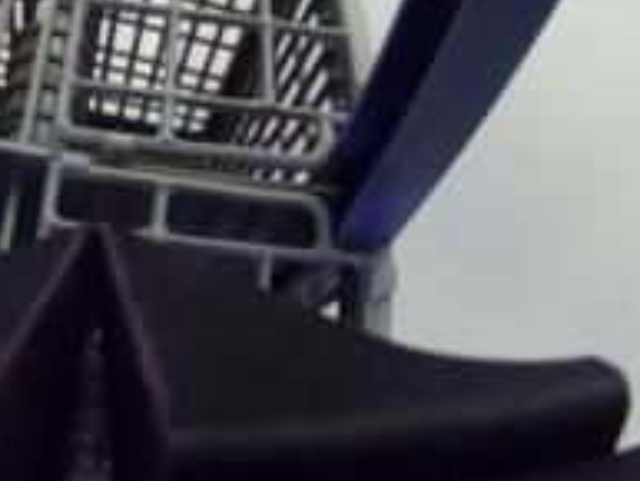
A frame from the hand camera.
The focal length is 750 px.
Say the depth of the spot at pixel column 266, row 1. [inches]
5.8
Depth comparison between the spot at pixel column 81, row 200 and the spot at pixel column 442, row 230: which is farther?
spot at pixel column 442, row 230
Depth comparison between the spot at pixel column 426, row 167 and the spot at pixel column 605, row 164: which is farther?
spot at pixel column 605, row 164
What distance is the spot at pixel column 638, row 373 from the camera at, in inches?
11.3
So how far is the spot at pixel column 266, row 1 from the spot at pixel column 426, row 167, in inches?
2.2
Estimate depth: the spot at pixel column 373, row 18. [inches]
12.1
